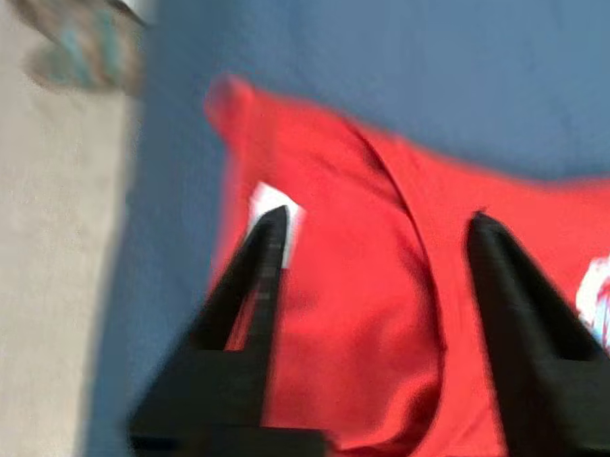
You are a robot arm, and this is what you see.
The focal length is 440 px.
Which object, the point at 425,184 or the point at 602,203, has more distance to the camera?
The point at 602,203.
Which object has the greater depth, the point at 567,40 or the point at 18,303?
The point at 18,303.
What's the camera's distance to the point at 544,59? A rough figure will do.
28 centimetres.
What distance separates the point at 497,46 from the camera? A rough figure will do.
27 centimetres.
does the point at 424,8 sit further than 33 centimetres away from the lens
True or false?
False.
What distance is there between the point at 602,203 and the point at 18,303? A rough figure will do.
75 centimetres.
